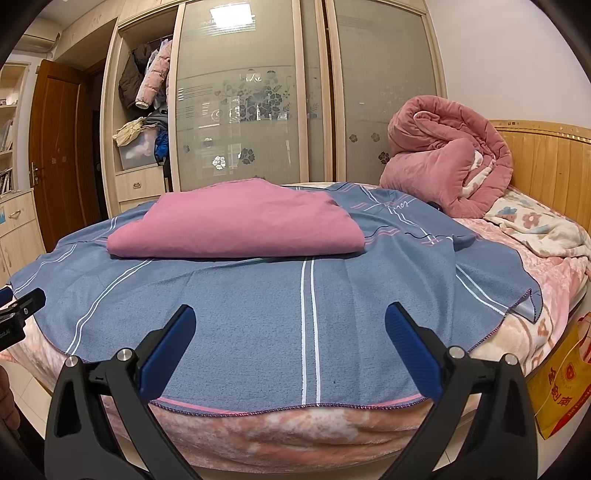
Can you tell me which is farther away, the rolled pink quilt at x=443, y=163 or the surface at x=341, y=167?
the surface at x=341, y=167
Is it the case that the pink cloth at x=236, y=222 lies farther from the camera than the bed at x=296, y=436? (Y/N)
Y
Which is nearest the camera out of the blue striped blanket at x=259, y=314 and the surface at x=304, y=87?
the blue striped blanket at x=259, y=314
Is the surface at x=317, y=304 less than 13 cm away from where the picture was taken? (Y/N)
N
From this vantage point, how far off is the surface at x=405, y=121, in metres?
0.778 m
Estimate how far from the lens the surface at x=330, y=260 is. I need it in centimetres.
37.0 cm
